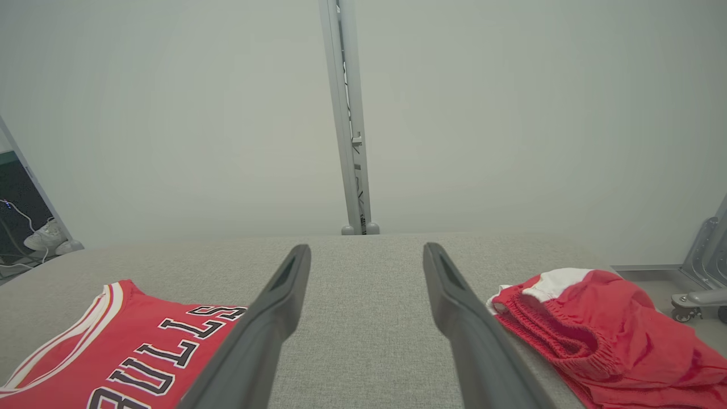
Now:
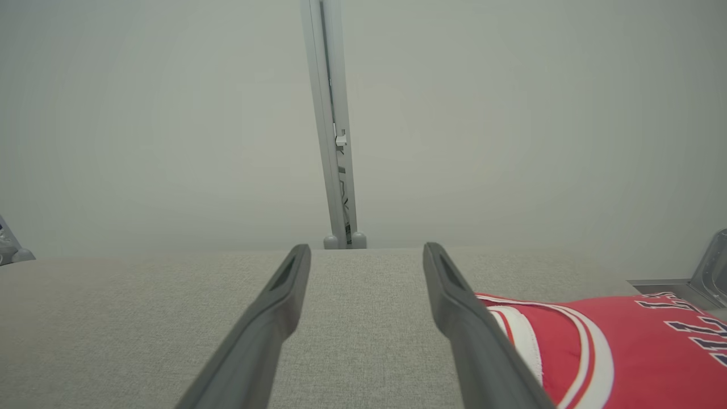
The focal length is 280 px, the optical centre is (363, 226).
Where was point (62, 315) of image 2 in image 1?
[141, 285]
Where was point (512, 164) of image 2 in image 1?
[511, 158]
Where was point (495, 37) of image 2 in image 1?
[494, 45]
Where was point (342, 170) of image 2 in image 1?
[357, 167]
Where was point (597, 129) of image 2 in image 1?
[589, 126]
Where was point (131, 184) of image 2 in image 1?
[171, 181]
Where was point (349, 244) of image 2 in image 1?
[363, 234]
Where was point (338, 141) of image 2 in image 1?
[355, 140]
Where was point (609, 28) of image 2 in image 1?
[598, 35]
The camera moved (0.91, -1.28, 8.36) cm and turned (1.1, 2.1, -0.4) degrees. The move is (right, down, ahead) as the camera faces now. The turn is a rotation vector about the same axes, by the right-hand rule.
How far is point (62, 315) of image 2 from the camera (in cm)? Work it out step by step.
In image 1: (141, 285)
Lens distortion: too large to triangulate
Depth ≈ 32.3 cm
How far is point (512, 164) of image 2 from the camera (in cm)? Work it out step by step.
In image 1: (511, 158)
Lens distortion: small
Without the rotation = (511, 158) rotated by (-1.1, -2.1, 0.4) degrees = (498, 166)
Disparity in x = 498 − 512 = -14 px
Pixels from centre = 498 − 363 = 135 px
Depth = (focal length × move right − pixels from centre × move ahead) ÷ disparity = (280 × 0.91 − 135 × 8.36) ÷ (-14) = (254.8 − 1128.6) ÷ (-14) = -873.8 ÷ (-14) = 62.4 cm
